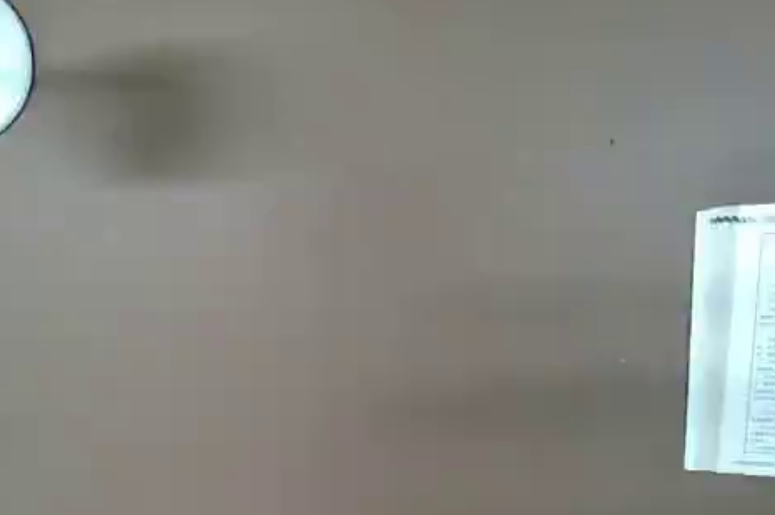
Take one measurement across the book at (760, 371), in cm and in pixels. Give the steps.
True size ≈ 24.8 cm
Endpoints: (760, 205), (760, 475)
Size in pixels = 475 − 205 = 270 px
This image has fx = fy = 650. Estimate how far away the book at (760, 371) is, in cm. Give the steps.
Depth = focal length × true size ÷ size in pixels = 650 × 24.8 ÷ 270 = 59.7 cm
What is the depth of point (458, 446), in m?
0.604
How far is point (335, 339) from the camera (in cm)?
59.3
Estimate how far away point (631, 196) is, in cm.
56.2
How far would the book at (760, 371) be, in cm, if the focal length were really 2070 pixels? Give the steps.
Depth = focal length × true size ÷ size in pixels = 2070 × 24.8 ÷ 270 = 190.1 cm
